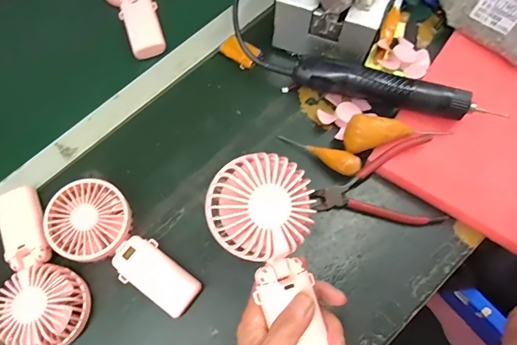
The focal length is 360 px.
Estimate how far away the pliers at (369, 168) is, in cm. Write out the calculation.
Opposite edges: (316, 210), (450, 133)
Physical size across the view: about 17.9 cm
Size in the image = sqrt((450 - 316)^2 + (210 - 133)^2) = 155 px
Distance = focal length * physical size / size in the image = 360 * 17.9 / 155 = 41.6 cm
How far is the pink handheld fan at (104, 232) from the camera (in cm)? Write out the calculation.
Opposite edges: (49, 201), (202, 287)
Physical size across the view: about 19.2 cm
Size in the image = sqrt((202 - 49)^2 + (287 - 201)^2) = 176 px
Distance = focal length * physical size / size in the image = 360 * 19.2 / 176 = 39.3 cm
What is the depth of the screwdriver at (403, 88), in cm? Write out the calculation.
Opposite edges: (293, 70), (495, 113)
Physical size across the view: about 24.8 cm
Size in the image = sqrt((495 - 293)^2 + (113 - 70)^2) = 207 px
Distance = focal length * physical size / size in the image = 360 * 24.8 / 207 = 43.1 cm
